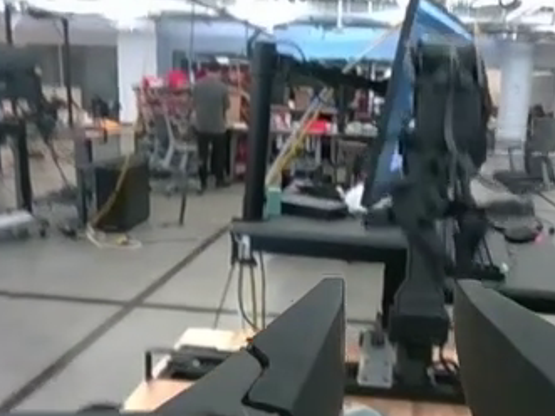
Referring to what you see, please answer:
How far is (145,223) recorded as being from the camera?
5.197 m

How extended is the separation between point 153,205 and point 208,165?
2.407ft

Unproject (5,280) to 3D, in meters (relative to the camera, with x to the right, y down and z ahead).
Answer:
(-1.752, 0.478, 3.808)

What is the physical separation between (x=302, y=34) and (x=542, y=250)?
15.193 feet

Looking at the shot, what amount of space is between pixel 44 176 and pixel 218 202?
1643mm

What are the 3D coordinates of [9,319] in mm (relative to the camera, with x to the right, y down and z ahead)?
(-1467, 619, 3223)

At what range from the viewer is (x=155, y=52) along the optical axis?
5.764 m

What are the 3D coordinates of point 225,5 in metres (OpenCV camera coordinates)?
(-0.502, -2.035, 5.584)

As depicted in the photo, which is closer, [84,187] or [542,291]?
[542,291]

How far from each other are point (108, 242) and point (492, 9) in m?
4.116

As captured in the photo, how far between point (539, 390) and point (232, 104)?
19.446 ft

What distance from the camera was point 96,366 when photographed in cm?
269.1

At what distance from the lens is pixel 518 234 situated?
4.693 feet

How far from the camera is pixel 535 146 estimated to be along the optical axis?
497.2 centimetres

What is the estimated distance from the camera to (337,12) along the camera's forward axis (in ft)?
17.564

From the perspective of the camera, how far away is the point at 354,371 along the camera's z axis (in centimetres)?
85.5

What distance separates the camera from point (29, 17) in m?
5.516

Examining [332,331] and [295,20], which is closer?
[332,331]

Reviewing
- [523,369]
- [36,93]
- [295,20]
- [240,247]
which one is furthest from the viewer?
[295,20]

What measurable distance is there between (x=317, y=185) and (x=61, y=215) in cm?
400.1

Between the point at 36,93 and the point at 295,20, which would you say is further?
the point at 295,20

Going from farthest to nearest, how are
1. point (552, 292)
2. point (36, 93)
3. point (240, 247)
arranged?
point (36, 93), point (240, 247), point (552, 292)

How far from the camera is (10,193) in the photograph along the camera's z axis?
5.366 m
